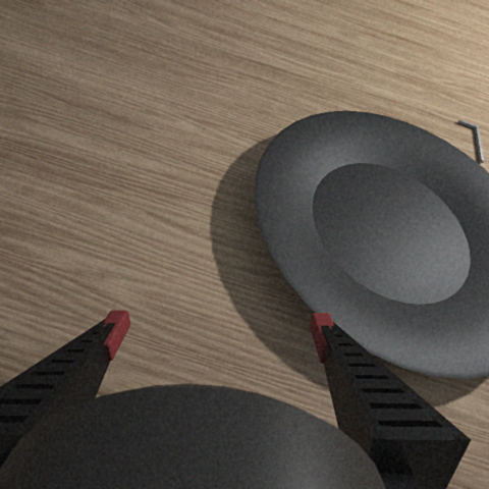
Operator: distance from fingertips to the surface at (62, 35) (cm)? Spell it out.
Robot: Thirty-one centimetres.
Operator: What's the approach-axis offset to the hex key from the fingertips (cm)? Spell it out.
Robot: Twenty-two centimetres.
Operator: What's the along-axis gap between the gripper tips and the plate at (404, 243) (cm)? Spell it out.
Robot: Ten centimetres.
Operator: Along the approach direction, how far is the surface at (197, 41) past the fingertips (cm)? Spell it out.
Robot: Twenty-seven centimetres.
